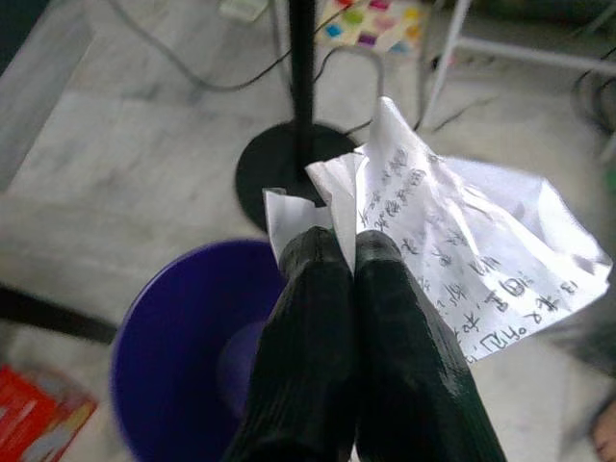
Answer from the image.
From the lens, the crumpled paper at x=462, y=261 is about 11.2 cm away.
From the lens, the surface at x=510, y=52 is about 75.0 cm away.
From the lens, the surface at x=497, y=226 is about 10.8 cm away.
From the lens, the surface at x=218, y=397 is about 62.3 cm away.
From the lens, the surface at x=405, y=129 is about 11.4 cm away.
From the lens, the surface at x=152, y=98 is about 87.9 cm away.
